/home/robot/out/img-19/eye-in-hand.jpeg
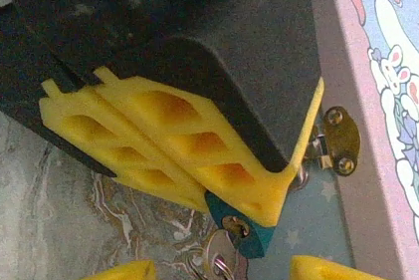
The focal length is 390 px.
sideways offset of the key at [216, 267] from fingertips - left: 0.2 centimetres
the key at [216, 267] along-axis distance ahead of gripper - 4.8 centimetres
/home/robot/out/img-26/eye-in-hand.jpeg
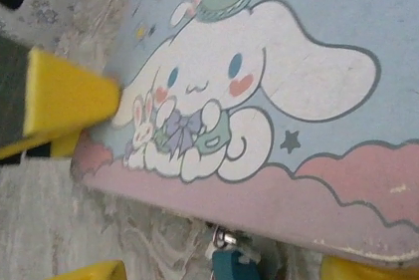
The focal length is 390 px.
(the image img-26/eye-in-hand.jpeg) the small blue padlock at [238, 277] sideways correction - right: 0.7 centimetres
